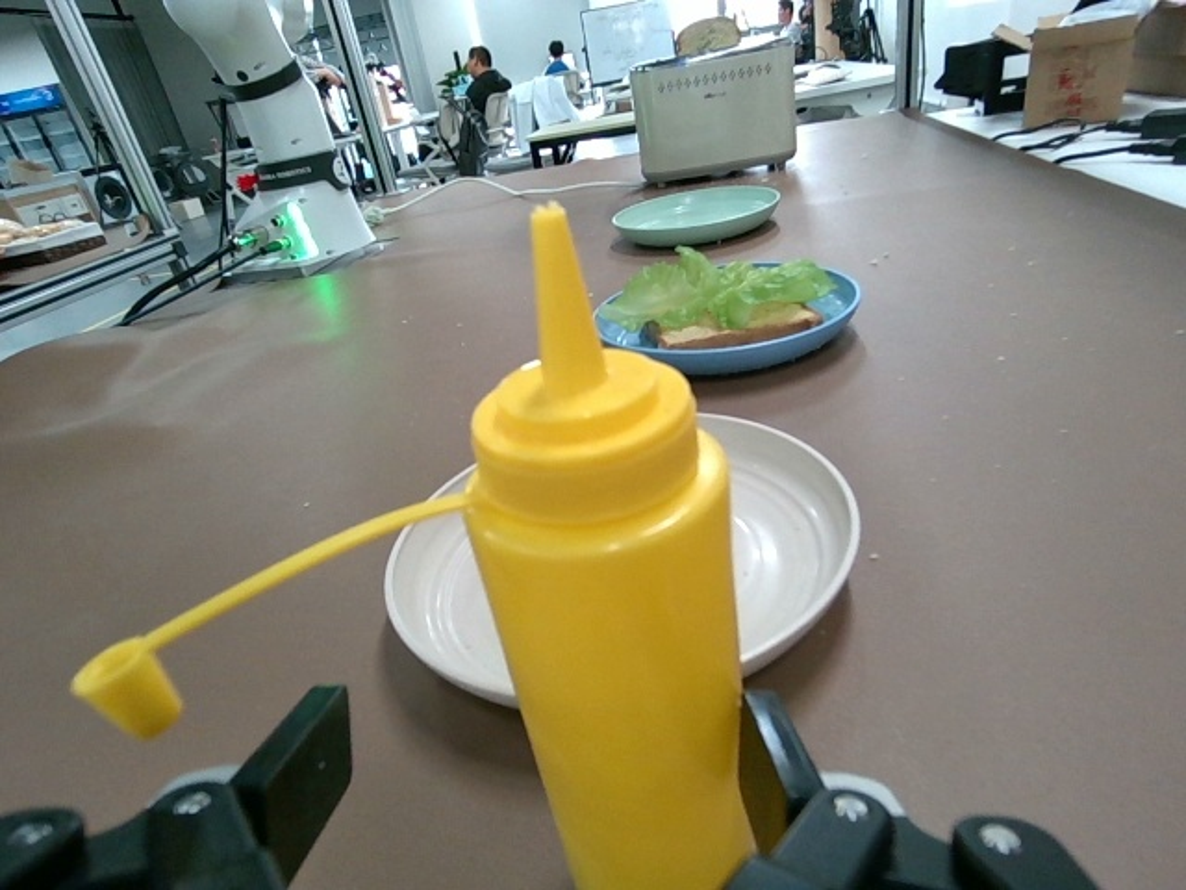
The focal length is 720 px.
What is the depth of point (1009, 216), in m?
0.70
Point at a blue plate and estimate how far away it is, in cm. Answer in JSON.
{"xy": [734, 360], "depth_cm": 45.9}
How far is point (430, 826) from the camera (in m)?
0.22
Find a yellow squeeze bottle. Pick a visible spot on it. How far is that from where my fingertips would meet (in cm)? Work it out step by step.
Where the fingertips would meet: at (550, 709), depth ≈ 16.4 cm
Yellow squeeze bottle: at (599, 486), depth ≈ 10.0 cm
Ahead = object depth - fingertip depth = 10.0 - 16.4 = -6.4 cm
Right of the fingertips ≈ 1.1 cm
Down from the fingertips ≈ -5.4 cm
Straight-line distance = √(ahead² + right² + down²) = √((-6.4)² + 1.1² + (-5.4)²) = 8.4 cm
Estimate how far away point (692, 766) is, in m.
0.13
